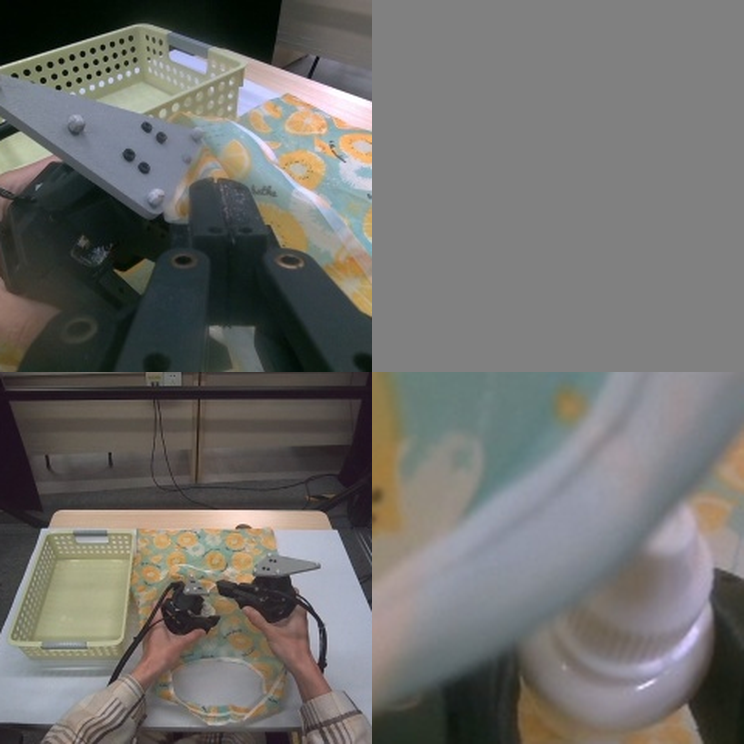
**Question:** From where the camera stands, is pixel (416, 611) or pixel (554, 644) closer?
**Answer:** It looks like pixel (554, 644) is nearer.

**Question:** If I drew a straight line from the small white bottle @ (626, 652) to pixel (735, 418), how long would it be?
**Answer:** The distance is about 4.5 in.

**Question:** How far from pixel (571, 463) is pixel (413, 479)?
**Answer:** Looks like 1.5 in.

**Question:** checking depth order, the small white bottle @ (626, 652) or pixel (413, 479) nearer the camera?
**Answer:** Looks like the small white bottle @ (626, 652).

